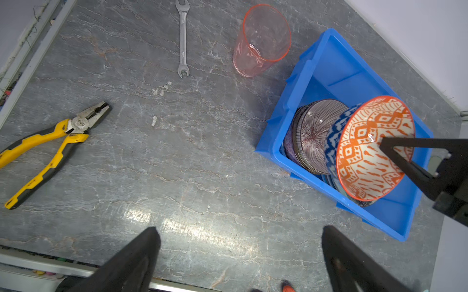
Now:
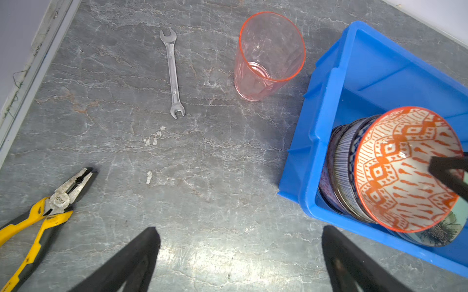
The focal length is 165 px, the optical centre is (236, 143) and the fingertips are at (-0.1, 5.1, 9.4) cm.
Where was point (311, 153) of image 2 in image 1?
[282, 119]
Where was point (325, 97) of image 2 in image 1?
[298, 80]
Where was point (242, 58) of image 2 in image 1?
[243, 38]
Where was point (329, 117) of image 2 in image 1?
[298, 96]
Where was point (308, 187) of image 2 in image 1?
[276, 139]
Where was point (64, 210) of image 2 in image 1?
[83, 132]
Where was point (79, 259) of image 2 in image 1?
[91, 174]
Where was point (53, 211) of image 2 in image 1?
[74, 130]
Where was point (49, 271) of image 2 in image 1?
[65, 179]
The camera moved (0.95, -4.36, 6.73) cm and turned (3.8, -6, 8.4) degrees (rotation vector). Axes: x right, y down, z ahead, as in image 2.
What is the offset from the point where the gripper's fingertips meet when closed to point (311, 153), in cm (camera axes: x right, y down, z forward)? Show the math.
In image 1: (282, 119)
Lens distortion: small
With the camera's turn undone = (282, 119) rotated by (-3.8, 6, -8.4) degrees = (297, 122)
Disparity in y = 122 - 153 = -31 px
Pixels from centre = 122 - 143 = -21 px
Depth = (focal length * move down - pixels from centre * move ahead) / disparity = (165 * (-4.36) - (-21) * 6.73) / (-31) = (-719.4 - (-141.33)) / (-31) = -578.07 / (-31) = 18.6 cm
Right of the camera = (x - centre x) * depth / focal length = (311 - 236) * 18.6 / 165 = 8.5 cm
Down from the camera = (y - centre y) * depth / focal length = (153 - 143) * 18.6 / 165 = 1.1 cm
From the fingertips = (right, down, depth) - fingertips = (8.5, 1.1, 18.6) - (-0.1, 5.1, 9.4) = (8.6, -4.0, 9.2) cm
Between the fingers? no
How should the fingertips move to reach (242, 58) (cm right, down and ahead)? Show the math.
In image 1: (243, 38)
Lens distortion: small
With the camera's turn undone = (243, 38) rotated by (-3.8, 6, -8.4) degrees = (246, 51)
Disparity in y = 51 - 58 = -7 px, too small to triangulate
Depth ~ 18.7 cm
Right of the camera ~ 0.7 cm
Down from the camera ~ -9.1 cm
From the fingertips = (right, down, depth) - fingertips = (0.7, -9.1, 18.7) - (-0.1, 5.1, 9.4) = (0.8, -14.2, 9.3) cm
Between the fingers? no
